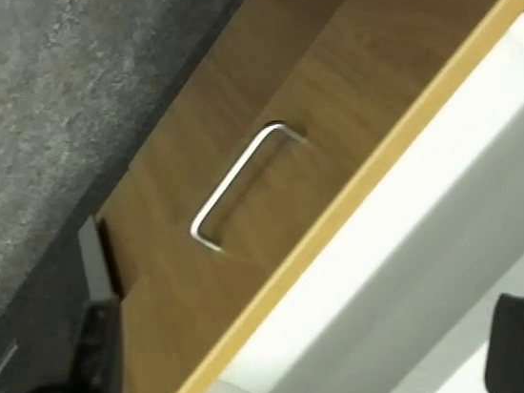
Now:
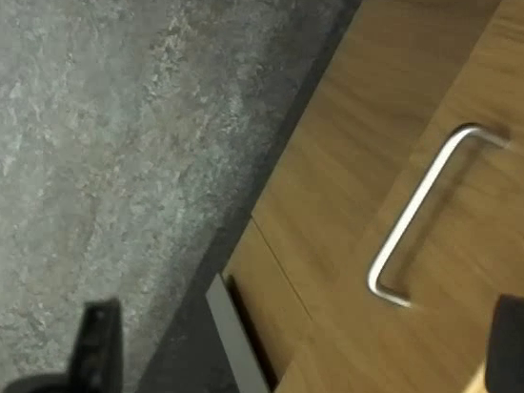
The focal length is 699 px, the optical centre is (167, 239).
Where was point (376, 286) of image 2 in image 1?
[197, 234]
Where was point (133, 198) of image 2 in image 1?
[22, 135]
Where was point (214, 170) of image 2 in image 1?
[101, 120]
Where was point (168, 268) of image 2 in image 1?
[46, 205]
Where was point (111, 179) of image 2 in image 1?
[3, 114]
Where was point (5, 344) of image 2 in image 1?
out of view
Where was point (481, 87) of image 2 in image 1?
[296, 94]
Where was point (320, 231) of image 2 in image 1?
[183, 189]
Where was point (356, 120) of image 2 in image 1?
[227, 97]
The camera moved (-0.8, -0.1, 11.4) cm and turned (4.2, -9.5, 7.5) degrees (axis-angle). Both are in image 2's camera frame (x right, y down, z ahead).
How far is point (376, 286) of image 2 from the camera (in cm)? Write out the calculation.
In image 1: (197, 234)
Lens distortion: small
Without the rotation = (197, 234) rotated by (-4.2, 9.5, -7.5) degrees = (317, 274)
Parallax in x = 317 - 376 = -59 px
Pixels from centre = 317 - 167 = 150 px
Depth = (focal length × move right - pixels from centre × move ahead) / parallax = (699 × (-0.8) - 150 × 11.4) / (-59) = (-559.2 - 1710) / (-59) = -2269.2 / (-59) = 38.5 cm
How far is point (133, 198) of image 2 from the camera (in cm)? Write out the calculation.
In image 1: (22, 135)
Lens distortion: small
Without the rotation = (22, 135) rotated by (-4.2, 9.5, -7.5) degrees = (132, 200)
Parallax in y = 200 - 198 = 2 px, too small to triangulate
Depth ≈ 119.7 cm
